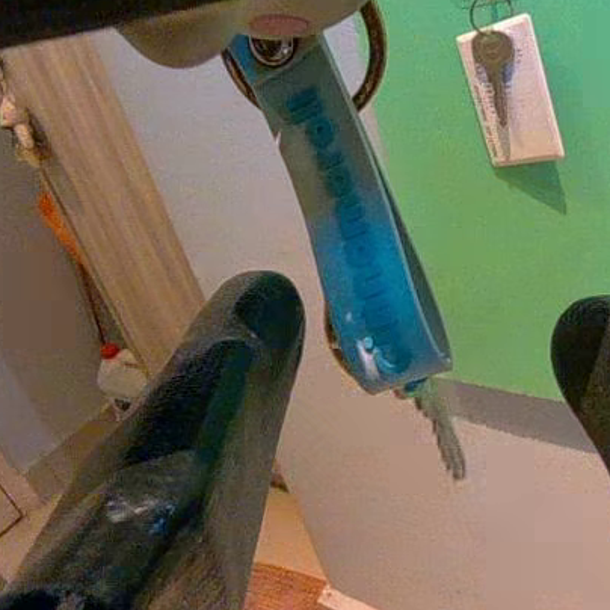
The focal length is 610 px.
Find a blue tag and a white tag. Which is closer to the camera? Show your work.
Blue tag: pixel (384, 314), depth ≈ 10.1 cm
White tag: pixel (529, 139), depth ≈ 34.4 cm
Depths: 10.1 < 34.4
Closer to the camera: blue tag
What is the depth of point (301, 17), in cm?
9.6
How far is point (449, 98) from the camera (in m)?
0.366
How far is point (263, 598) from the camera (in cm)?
94.3
